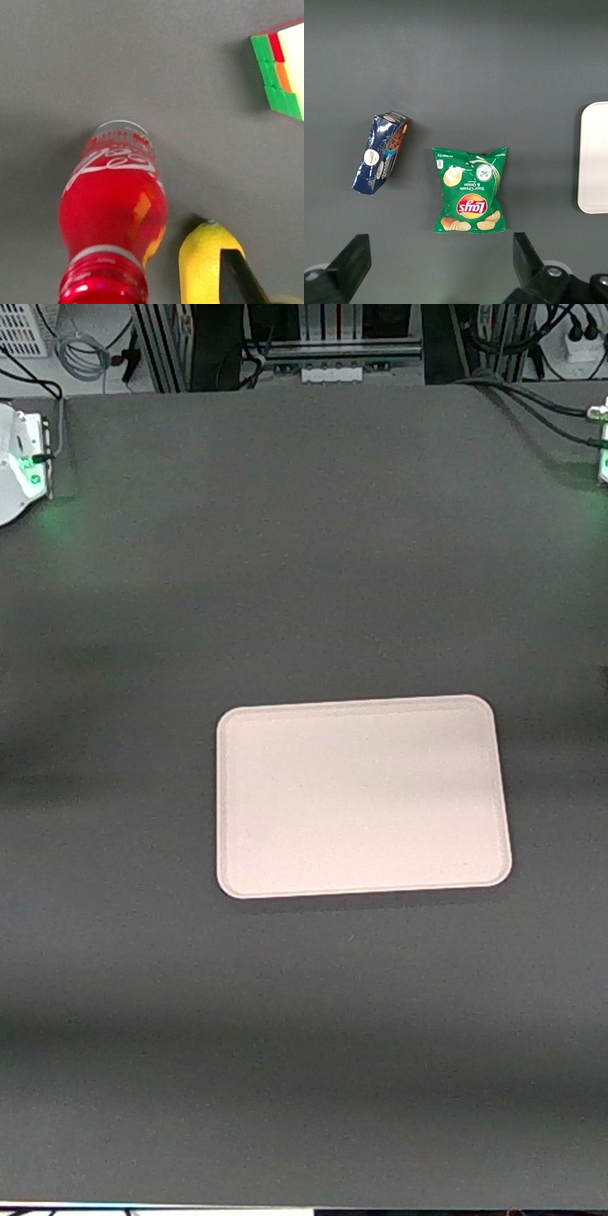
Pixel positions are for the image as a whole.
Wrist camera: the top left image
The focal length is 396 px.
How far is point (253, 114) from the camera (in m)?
0.289
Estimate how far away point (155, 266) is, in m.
0.309
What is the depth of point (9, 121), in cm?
28.8
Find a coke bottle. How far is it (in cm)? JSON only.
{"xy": [105, 256], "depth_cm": 12.0}
